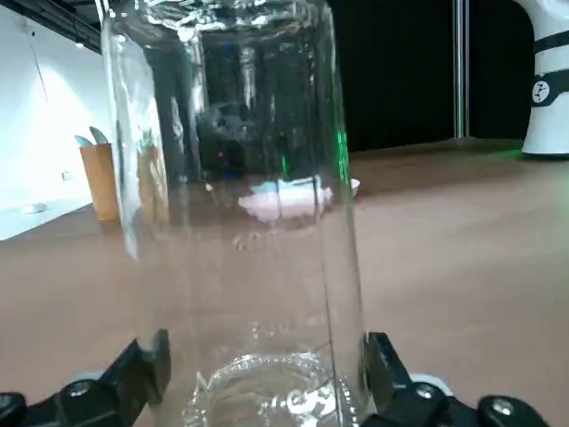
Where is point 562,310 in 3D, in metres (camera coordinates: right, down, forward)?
(0.154, 0.054, 0.196)

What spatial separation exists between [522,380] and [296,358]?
10.8 centimetres

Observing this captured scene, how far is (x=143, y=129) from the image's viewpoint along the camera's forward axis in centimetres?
9.4

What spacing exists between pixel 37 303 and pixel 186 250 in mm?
279

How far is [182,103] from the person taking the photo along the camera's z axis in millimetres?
93

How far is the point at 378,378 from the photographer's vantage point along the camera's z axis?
0.117 m

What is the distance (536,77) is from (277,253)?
2.474ft

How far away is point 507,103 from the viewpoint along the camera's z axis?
109.2 cm

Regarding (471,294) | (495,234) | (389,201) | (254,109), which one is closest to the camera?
(254,109)

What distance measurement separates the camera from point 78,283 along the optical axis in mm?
339

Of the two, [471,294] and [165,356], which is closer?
[165,356]

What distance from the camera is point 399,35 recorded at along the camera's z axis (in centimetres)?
120.2

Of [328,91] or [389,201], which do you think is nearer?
[328,91]

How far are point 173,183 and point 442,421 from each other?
0.093 m

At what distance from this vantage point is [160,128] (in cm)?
9.4

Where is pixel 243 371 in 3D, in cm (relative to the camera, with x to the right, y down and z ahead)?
(-1.3, 4.9, 11.1)

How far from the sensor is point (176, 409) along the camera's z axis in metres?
0.110

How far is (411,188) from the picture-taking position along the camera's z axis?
0.567 m

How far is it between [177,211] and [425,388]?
0.083 meters

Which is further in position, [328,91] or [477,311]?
[477,311]

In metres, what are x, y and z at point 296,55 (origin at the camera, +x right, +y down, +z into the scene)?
(0.003, -0.042, 0.097)

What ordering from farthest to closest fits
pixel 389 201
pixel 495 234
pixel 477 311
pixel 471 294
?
pixel 389 201 > pixel 495 234 > pixel 471 294 > pixel 477 311
